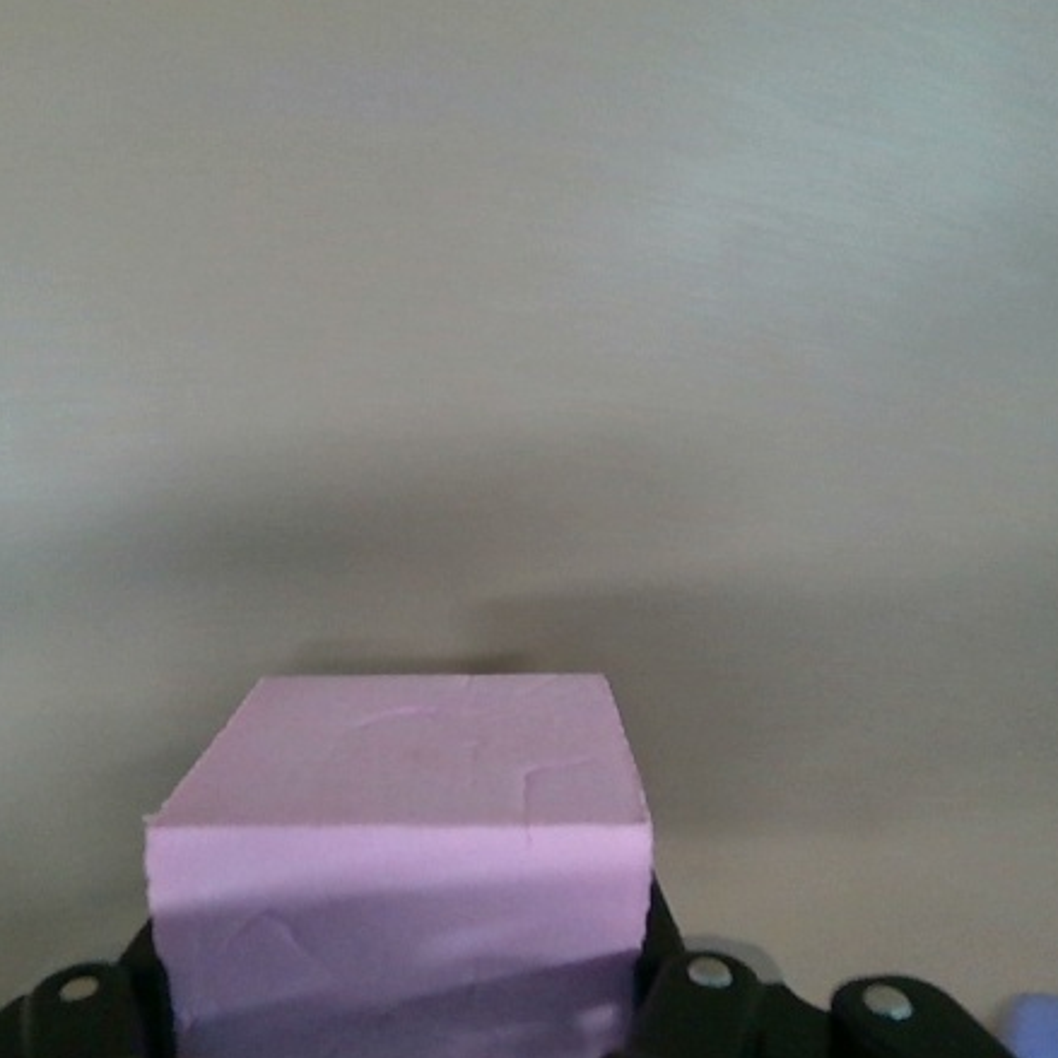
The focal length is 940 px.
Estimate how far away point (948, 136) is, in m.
0.19
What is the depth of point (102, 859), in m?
0.24
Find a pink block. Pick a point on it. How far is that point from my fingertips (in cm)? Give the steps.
Where the fingertips would meet: pixel (421, 876), depth ≈ 16.4 cm
Pink block: pixel (398, 868), depth ≈ 11.2 cm
Ahead = object depth − fingertip depth = 11.2 − 16.4 = -5.2 cm
Right of the fingertips ≈ 0.1 cm
Down from the fingertips ≈ -2.0 cm
Total distance = √(ahead² + right² + down²) = √((-5.2)² + 0.1² + (-2.0)²) = 5.6 cm
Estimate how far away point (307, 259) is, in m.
0.20
